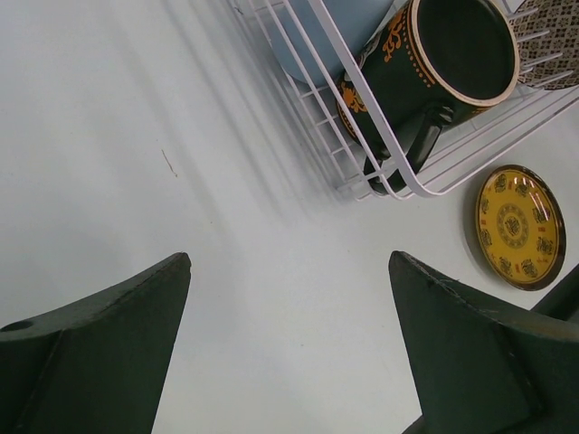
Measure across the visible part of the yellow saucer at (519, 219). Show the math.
Physical size ≈ 15.0 cm
Edges: (503, 166), (537, 289)
Apparent size = √((537 - 503)² + (289 - 166)²) = 128 px
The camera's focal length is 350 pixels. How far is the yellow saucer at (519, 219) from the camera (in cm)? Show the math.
Distance = focal length × physical size / apparent size = 350 × 15.0 / 128 = 41.0 cm
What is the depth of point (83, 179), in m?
0.26
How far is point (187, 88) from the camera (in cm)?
29.9
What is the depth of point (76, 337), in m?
0.07
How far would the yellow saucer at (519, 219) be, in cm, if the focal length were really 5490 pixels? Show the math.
Distance = focal length × physical size / apparent size = 5490 × 15.0 / 128 = 643.4 cm
